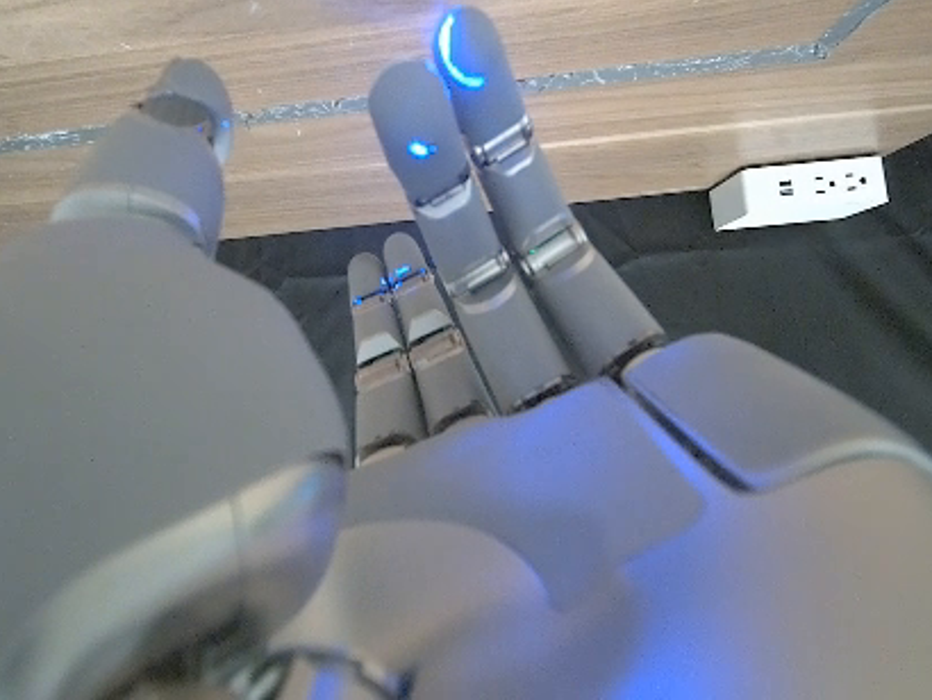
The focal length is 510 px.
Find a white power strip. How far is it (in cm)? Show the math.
Location: (821, 189)
Endpoints: (795, 165), (801, 221)
Size in pixels = √((801 - 795)² + (221 - 165)²) = 56 px
Physical size ≈ 5.7 cm
Distance = focal length × physical size / size in pixels = 510 × 5.7 / 56 = 51.9 cm
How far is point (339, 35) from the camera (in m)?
0.250
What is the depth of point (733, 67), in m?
0.320
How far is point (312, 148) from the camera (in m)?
0.367
